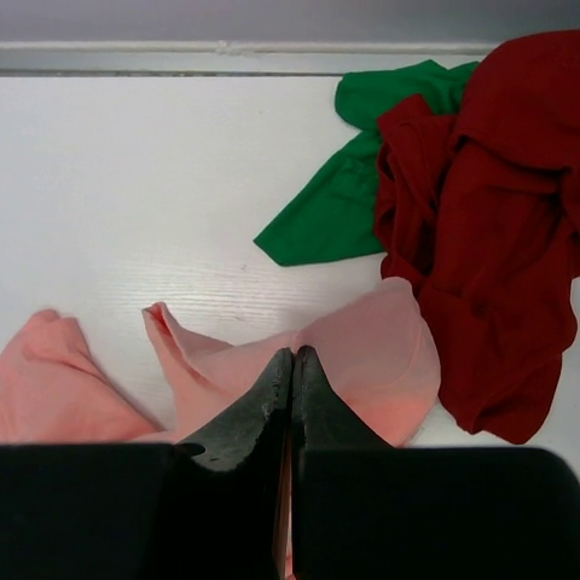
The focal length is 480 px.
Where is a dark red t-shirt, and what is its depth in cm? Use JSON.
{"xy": [517, 206], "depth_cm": 37.2}
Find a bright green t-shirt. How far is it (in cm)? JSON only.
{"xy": [336, 206], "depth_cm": 44.8}
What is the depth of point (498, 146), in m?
0.340
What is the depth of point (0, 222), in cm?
50.8
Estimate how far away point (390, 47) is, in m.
0.454
